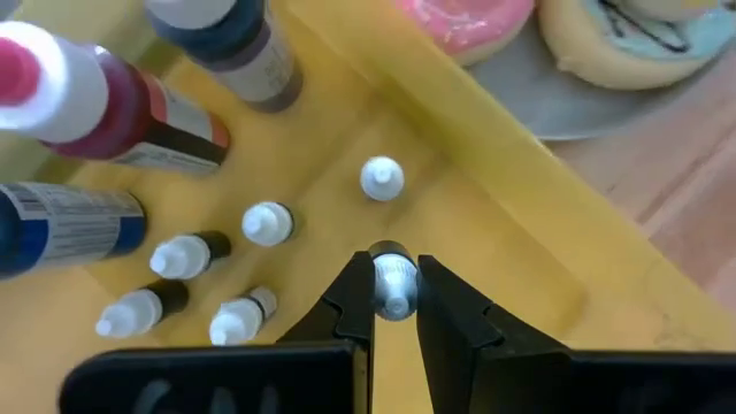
Q: The whitish ribbed cap located at [382, 173]: how wide?
A: 1.7 centimetres
Q: How far away does the small bottle located at [67, 224] sit from the point where this was shot?
A: 13.5 centimetres
